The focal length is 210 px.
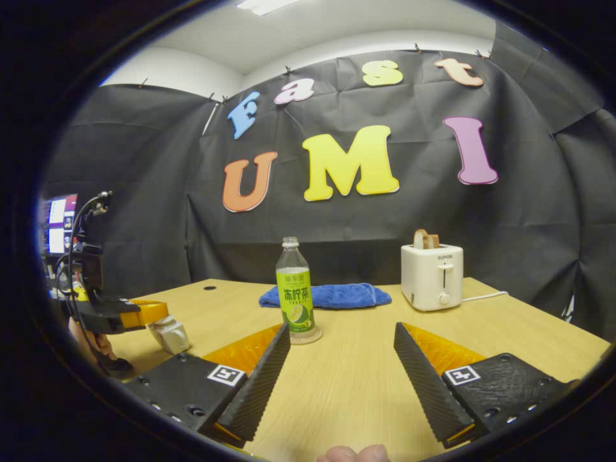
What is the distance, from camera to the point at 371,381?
0.19 metres

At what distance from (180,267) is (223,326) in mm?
824

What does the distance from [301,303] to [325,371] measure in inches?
5.84

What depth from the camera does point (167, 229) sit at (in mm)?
993

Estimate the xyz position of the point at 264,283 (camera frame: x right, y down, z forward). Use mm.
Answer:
(-194, 253, 841)

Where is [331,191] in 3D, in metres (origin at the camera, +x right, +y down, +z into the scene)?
(0.084, -0.166, 0.744)

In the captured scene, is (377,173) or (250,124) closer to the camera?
(377,173)

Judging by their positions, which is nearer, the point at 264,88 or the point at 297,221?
the point at 297,221

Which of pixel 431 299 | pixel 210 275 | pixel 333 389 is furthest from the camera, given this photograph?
pixel 210 275

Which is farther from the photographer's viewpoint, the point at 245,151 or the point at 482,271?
the point at 245,151

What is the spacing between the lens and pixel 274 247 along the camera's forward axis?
2.702 ft

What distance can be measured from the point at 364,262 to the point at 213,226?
0.78 metres

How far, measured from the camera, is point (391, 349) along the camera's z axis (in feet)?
0.88

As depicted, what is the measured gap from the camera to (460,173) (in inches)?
19.80

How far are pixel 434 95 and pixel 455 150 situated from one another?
0.36m

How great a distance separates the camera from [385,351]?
0.26 meters

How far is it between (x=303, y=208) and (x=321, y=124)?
0.46 metres

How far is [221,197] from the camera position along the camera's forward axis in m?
1.02

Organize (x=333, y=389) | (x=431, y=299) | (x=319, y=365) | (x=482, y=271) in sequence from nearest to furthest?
(x=333, y=389)
(x=319, y=365)
(x=431, y=299)
(x=482, y=271)

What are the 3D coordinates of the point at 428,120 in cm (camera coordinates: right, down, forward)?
(43.4, -48.8, 57.5)

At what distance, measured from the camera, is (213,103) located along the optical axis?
1.33 m

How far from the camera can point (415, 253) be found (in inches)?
16.40

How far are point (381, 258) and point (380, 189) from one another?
0.885 ft
